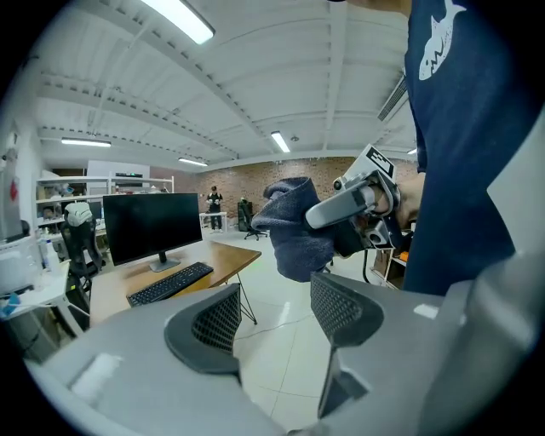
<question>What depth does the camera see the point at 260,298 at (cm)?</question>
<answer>134.8</answer>
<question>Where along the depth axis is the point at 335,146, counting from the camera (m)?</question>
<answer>3.570</answer>
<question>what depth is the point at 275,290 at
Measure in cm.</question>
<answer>148.6</answer>
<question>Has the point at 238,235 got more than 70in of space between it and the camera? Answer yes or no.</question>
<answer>Yes.</answer>
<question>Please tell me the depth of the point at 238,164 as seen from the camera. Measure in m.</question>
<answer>4.628</answer>
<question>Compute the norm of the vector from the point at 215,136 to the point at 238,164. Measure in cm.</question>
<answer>161.0</answer>
